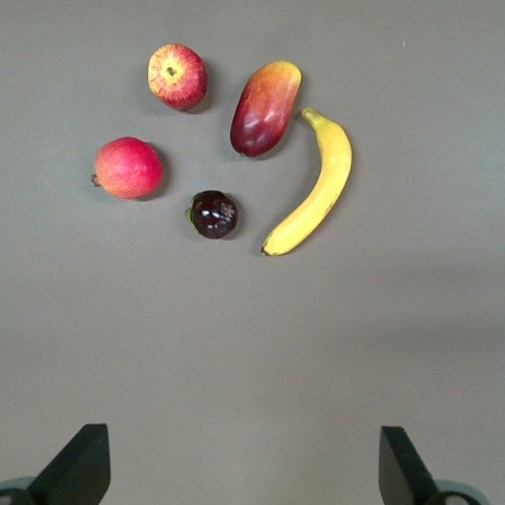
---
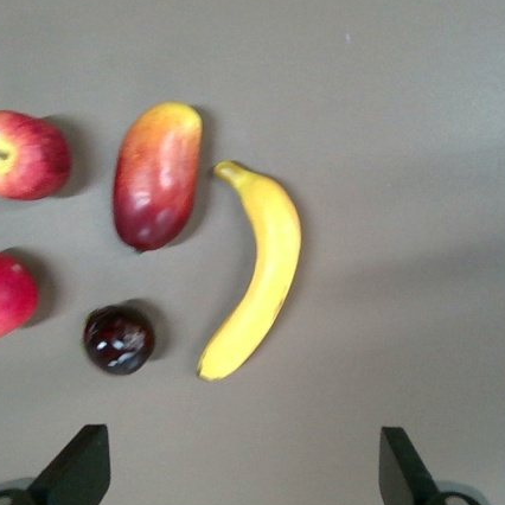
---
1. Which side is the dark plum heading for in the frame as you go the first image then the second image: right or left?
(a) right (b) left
(b) left
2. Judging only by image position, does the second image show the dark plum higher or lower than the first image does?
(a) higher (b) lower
(b) lower
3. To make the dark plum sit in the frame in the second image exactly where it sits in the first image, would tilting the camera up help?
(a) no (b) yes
(a) no
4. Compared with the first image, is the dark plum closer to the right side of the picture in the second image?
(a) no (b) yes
(a) no
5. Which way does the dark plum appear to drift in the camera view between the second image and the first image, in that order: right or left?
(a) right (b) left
(a) right
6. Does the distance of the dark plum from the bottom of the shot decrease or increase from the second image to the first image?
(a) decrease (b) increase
(b) increase
